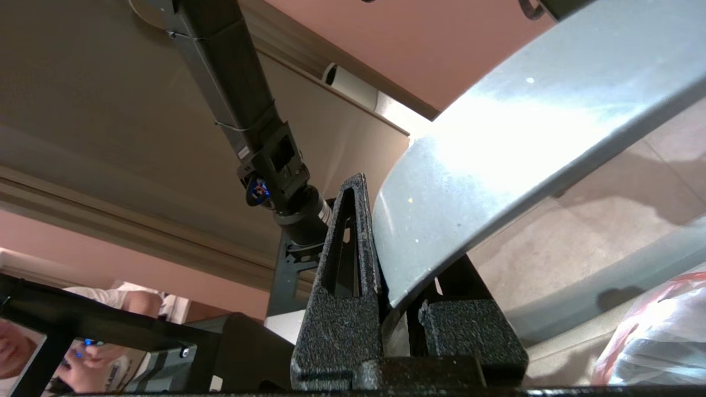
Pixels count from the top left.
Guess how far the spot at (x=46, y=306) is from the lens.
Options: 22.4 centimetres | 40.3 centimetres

22.4 centimetres

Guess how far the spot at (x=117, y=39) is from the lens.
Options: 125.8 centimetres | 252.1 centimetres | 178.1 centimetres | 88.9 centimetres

88.9 centimetres

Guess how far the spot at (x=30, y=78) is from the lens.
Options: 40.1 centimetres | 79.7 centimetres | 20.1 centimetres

79.7 centimetres

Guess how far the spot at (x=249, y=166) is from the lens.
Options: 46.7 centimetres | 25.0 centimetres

46.7 centimetres

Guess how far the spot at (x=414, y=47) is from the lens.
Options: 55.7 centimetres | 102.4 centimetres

55.7 centimetres

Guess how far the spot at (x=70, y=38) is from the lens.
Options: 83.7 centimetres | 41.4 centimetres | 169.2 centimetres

83.7 centimetres

